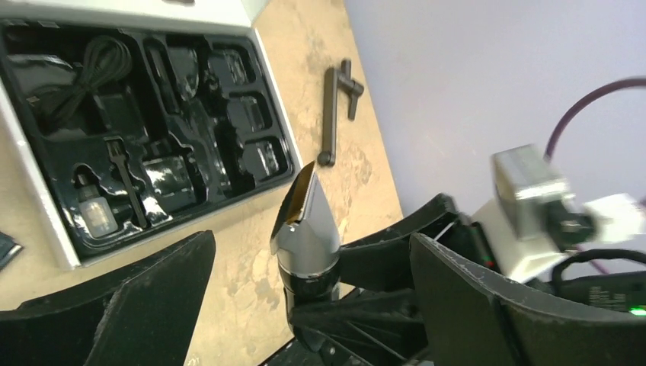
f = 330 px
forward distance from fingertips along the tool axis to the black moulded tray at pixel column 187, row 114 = 208 millimetres.
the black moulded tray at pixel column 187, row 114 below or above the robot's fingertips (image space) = Above.
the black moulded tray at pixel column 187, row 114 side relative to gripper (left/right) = Left.
